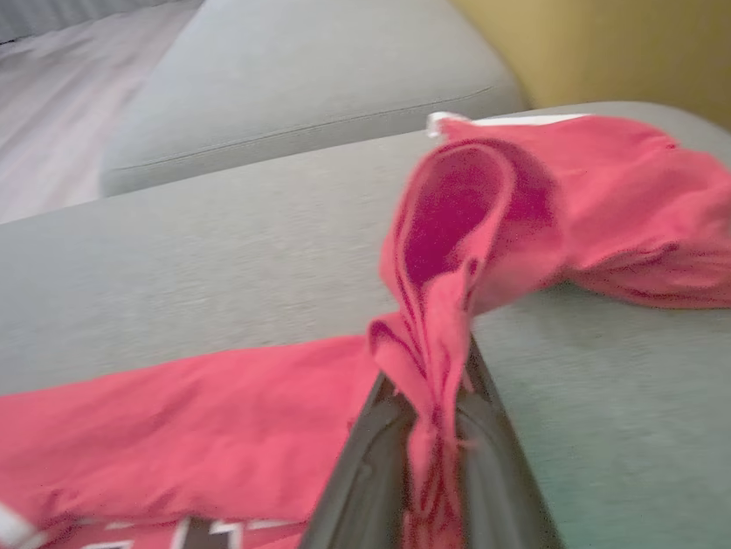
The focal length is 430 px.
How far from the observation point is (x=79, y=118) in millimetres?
1809

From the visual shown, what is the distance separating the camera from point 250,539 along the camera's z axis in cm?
16.3

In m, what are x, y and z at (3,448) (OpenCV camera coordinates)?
(-0.158, 0.076, 0.200)

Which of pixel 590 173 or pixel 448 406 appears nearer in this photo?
pixel 448 406

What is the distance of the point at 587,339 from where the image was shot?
19.5cm

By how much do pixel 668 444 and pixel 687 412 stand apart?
0.019 m

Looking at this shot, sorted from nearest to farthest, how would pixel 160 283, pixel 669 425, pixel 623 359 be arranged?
pixel 669 425
pixel 623 359
pixel 160 283

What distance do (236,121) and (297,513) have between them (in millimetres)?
494

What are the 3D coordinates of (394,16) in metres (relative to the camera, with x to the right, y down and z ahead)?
(0.047, -0.401, 0.693)

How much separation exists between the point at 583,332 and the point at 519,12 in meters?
0.537

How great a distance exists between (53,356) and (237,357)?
0.119 metres

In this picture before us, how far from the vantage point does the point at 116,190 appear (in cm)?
57.1

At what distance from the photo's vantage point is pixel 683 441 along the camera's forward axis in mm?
153

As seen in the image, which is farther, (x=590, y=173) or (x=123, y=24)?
(x=123, y=24)

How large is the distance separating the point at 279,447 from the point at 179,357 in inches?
3.42

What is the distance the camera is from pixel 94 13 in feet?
10.768

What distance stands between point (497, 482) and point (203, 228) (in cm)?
30.2

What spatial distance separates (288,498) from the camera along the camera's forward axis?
0.540 ft

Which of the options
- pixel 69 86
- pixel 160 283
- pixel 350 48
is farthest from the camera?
pixel 69 86

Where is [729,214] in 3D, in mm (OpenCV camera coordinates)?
(183, -31, 194)

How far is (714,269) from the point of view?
176 millimetres

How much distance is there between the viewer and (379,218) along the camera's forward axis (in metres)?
0.293

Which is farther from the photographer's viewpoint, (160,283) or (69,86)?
(69,86)
